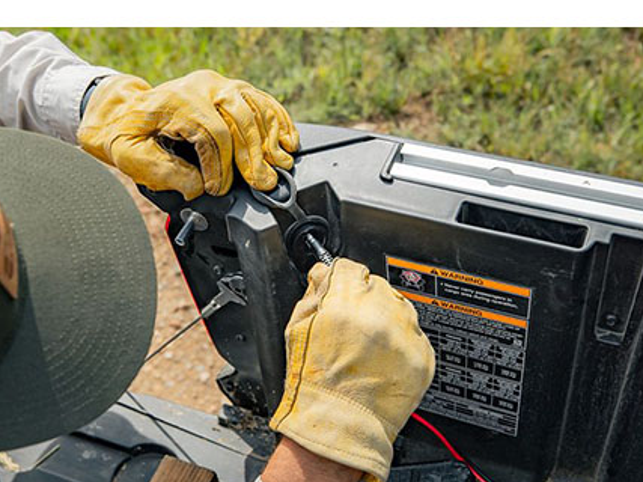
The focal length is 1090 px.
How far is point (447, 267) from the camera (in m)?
0.975
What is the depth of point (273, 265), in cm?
96.6
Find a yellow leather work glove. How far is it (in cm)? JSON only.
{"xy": [195, 122], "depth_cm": 96.0}
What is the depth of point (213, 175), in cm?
96.8
